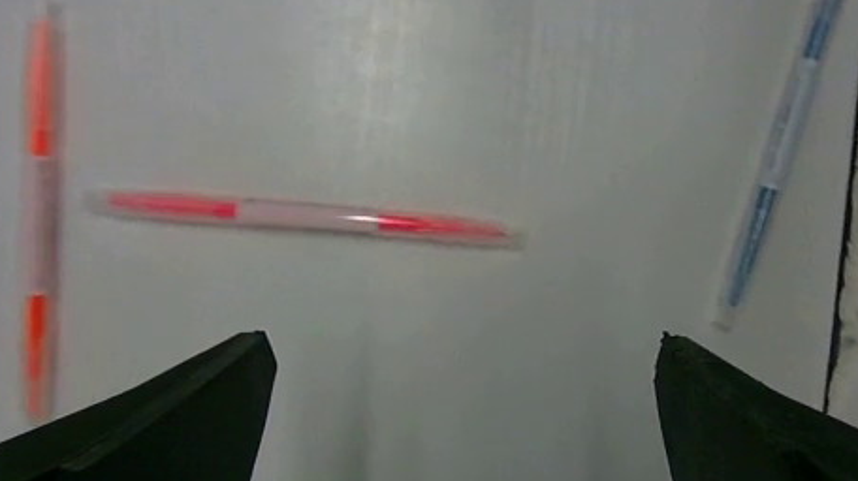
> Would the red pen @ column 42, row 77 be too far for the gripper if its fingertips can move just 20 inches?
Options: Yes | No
No
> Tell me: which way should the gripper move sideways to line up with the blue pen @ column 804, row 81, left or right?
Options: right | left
right
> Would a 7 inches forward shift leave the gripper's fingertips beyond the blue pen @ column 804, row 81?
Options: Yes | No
Yes
